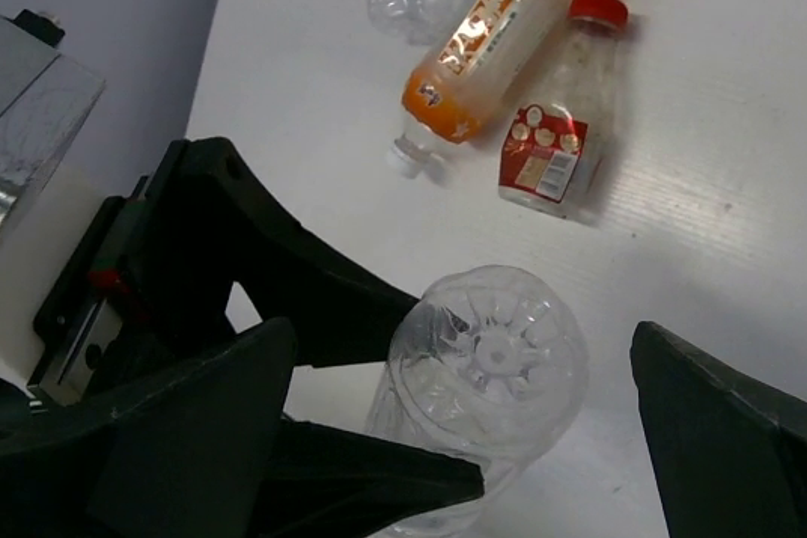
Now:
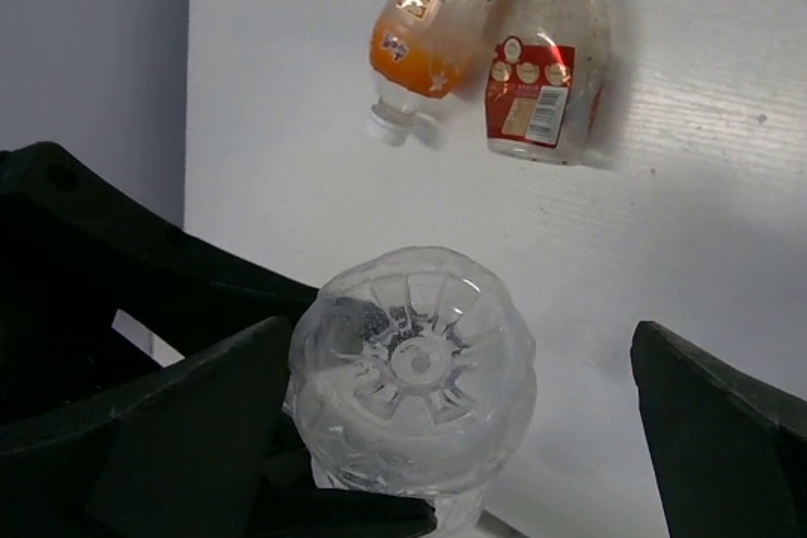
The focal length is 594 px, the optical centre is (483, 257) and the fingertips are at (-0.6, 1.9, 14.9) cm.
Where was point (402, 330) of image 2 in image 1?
[486, 330]
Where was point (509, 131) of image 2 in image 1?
[521, 183]
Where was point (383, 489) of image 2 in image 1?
[463, 448]
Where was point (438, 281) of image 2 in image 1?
[516, 294]
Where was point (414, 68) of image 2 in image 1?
[444, 115]
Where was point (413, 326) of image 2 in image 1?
[494, 327]
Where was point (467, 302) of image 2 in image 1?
[539, 314]
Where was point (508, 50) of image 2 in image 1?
[530, 115]
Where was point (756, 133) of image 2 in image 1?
[723, 217]
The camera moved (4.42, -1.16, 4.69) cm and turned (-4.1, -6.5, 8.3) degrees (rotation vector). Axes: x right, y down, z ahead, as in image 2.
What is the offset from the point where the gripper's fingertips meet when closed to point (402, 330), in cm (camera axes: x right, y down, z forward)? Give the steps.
In image 1: (486, 330)
Lens distortion: small
Without the rotation = (486, 330) rotated by (4.1, 6.5, -8.3) degrees = (561, 282)
Disparity in x = 561 − 402 = 159 px
Pixels from centre = 561 − 483 = 78 px
Depth = (focal length × move right − pixels from centre × move ahead) / disparity = (594 × 4.42 − 78 × 4.69) / 159 = (2625.48 − 365.82) / 159 = 2259.66 / 159 = 14.2 cm
Right of the camera = (x − centre x) × depth / focal length = (402 − 483) × 14.2 / 594 = -1.9 cm
Down from the camera = (y − centre y) × depth / focal length = (330 − 257) × 14.2 / 594 = 1.7 cm
Offset = (right, down, depth) − fingertips = (-1.9, 1.7, 14.2) − (-0.6, 1.9, 14.9) = (-1.3, -0.2, -0.7) cm
Would closing now pinch that exact spot? yes
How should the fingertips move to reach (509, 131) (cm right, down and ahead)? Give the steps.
In image 1: (521, 183)
Lens distortion: small
Without the rotation = (521, 183) rotated by (4.1, 6.5, -8.3) degrees = (576, 128)
Disparity in x = 576 − 509 = 67 px
Pixels from centre = 576 − 483 = 93 px
Depth = (focal length × move right − pixels from centre × move ahead) / disparity = (594 × 4.42 − 93 × 4.69) / 67 = (2625.48 − 436.17) / 67 = 2189.31 / 67 = 32.7 cm
Right of the camera = (x − centre x) × depth / focal length = (509 − 483) × 32.7 / 594 = 1.4 cm
Down from the camera = (y − centre y) × depth / focal length = (131 − 257) × 32.7 / 594 = -6.9 cm
Offset = (right, down, depth) − fingertips = (1.4, -6.9, 32.7) − (-0.6, 1.9, 14.9) = (2.0, -8.8, 17.8) cm
Would closing now pinch that exact spot? no
